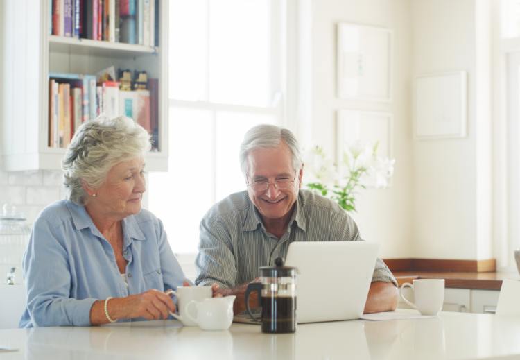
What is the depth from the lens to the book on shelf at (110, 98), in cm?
393.4
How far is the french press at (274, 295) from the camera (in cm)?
219.7
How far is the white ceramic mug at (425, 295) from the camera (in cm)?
268.6
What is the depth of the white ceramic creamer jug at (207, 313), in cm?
229.1
